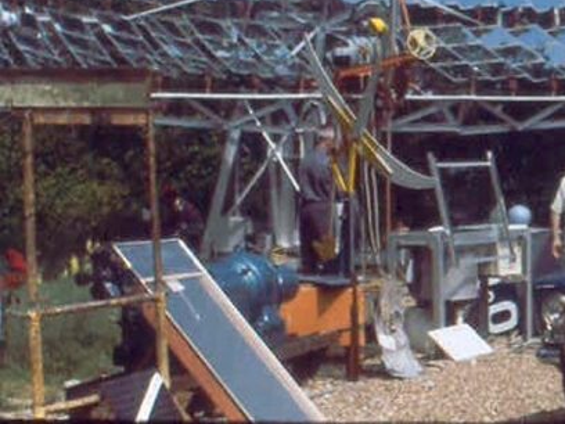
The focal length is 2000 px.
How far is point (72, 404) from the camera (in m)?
11.41
